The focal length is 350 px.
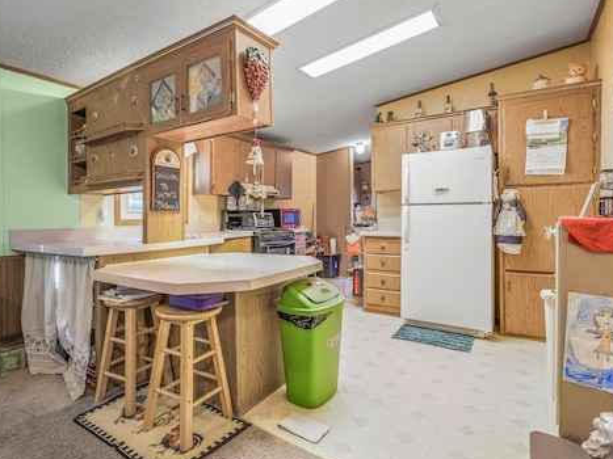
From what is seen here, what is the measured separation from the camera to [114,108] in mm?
2723

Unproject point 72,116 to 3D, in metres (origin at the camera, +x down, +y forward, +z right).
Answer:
(-1.06, 3.21, -2.20)

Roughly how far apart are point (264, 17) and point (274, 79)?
1.05 meters

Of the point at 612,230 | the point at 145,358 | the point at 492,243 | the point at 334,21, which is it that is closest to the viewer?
the point at 612,230

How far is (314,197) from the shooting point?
22.6ft

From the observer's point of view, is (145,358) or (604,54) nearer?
(145,358)

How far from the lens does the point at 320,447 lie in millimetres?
1661

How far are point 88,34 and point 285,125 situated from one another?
288 cm

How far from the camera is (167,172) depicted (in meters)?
2.65

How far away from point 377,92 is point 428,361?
3068 millimetres

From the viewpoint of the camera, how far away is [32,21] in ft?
7.49

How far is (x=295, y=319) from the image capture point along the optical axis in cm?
193

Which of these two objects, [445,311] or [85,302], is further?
[445,311]

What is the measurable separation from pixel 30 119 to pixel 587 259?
13.4 ft

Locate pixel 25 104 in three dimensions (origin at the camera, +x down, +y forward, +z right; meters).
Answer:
(-1.08, 2.95, -2.43)

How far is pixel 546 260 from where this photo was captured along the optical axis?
3152 mm

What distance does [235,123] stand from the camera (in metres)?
2.26

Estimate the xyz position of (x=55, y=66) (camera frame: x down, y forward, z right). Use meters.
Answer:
(-1.37, 2.89, -2.11)

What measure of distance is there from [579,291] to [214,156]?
383cm

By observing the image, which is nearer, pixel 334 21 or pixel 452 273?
pixel 334 21

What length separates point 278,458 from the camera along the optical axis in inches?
62.0

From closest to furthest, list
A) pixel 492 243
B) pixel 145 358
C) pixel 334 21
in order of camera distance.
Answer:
pixel 145 358 < pixel 334 21 < pixel 492 243

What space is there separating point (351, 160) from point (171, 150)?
4.57 m
